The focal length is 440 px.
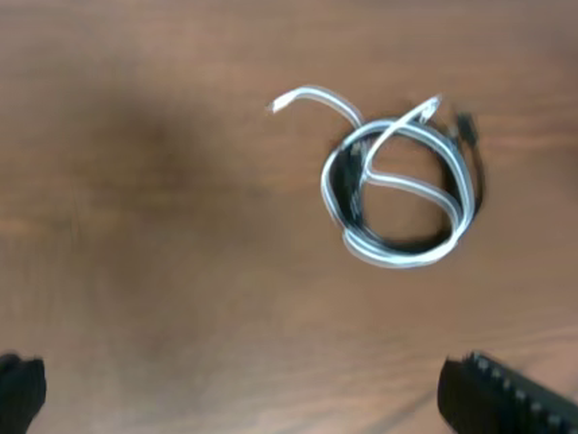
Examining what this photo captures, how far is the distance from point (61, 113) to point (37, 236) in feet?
0.36

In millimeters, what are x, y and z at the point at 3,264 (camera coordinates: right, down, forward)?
(-219, 37, 313)

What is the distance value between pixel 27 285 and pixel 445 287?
343 millimetres

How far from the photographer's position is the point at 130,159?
36.3 centimetres

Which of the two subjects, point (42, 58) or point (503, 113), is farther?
point (503, 113)

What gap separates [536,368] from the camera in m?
0.39

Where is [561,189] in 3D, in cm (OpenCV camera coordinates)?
(26.5, -2.7, 45.7)

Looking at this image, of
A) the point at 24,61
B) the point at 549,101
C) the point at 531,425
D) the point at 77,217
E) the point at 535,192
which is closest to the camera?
the point at 531,425

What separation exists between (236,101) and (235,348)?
0.722 ft

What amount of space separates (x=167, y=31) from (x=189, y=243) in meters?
0.21

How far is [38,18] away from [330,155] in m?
0.30

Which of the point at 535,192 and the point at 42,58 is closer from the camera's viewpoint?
the point at 42,58

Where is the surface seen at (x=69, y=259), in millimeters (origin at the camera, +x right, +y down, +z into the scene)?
(-172, 33, 326)

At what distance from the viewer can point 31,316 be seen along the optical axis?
0.31m

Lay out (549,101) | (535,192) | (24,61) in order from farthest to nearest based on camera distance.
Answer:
(549,101), (535,192), (24,61)

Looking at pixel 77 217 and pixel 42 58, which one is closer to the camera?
pixel 77 217

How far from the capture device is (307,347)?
1.145 ft

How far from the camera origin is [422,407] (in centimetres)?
35.5

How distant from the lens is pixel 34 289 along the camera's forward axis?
12.32 inches

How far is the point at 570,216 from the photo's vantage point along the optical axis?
1.476 feet

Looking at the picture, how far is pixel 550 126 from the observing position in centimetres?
48.1

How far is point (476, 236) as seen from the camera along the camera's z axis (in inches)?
16.46
